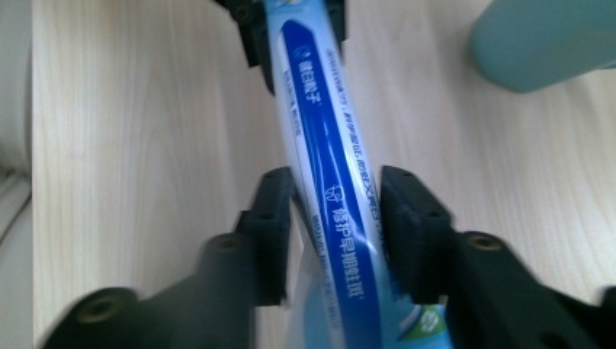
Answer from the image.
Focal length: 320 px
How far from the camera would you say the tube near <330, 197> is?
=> ~8.2 centimetres
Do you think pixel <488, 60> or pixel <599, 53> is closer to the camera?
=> Pixel <599, 53>
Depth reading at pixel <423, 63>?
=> ~22.8 centimetres
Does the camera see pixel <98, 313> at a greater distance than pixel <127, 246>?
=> No
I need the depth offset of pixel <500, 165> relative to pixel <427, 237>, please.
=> ~15.4 centimetres
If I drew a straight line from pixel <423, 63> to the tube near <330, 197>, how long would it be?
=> ~18.6 centimetres
